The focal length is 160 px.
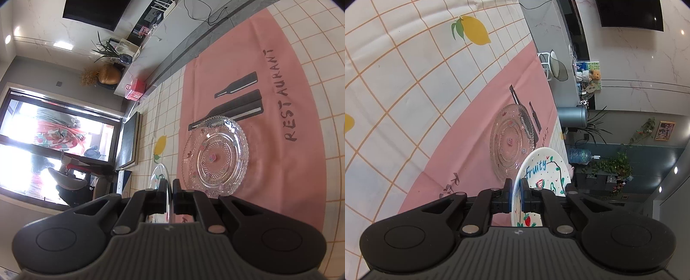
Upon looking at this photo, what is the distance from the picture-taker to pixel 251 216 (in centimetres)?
6.0

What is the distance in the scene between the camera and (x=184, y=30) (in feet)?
4.091

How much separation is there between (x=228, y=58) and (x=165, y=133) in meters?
0.244

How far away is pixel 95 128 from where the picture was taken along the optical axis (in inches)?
108.12

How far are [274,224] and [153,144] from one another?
1.393ft

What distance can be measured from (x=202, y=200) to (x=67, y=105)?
9.206ft

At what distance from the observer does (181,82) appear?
412mm

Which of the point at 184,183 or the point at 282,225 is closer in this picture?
the point at 282,225

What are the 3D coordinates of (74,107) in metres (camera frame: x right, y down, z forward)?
(-1.572, -0.620, 2.298)

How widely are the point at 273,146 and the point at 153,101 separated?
0.447m

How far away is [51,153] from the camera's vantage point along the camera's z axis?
1879mm

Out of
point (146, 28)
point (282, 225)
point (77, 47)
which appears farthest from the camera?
point (77, 47)

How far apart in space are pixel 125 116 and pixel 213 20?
6.313ft

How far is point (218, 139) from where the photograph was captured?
0.261 meters

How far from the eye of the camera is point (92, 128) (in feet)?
8.919

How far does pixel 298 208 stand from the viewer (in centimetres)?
12.8

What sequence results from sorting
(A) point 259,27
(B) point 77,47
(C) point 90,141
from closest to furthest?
(A) point 259,27 → (B) point 77,47 → (C) point 90,141

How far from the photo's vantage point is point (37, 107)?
6.765 ft

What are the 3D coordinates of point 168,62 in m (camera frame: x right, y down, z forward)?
(-0.015, -0.867, 1.541)

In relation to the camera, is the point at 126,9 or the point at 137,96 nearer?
the point at 126,9

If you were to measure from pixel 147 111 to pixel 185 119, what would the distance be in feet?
0.859

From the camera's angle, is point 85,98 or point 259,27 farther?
point 85,98

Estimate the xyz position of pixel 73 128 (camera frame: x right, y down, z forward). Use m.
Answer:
(-1.747, -0.303, 2.542)
